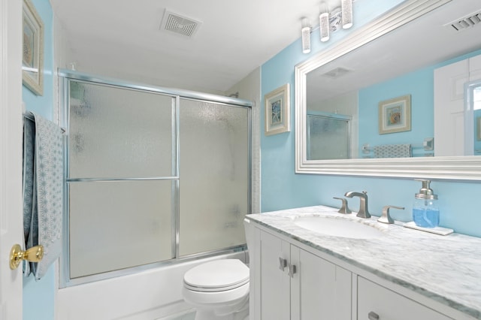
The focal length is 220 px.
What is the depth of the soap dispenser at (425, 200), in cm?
90.4
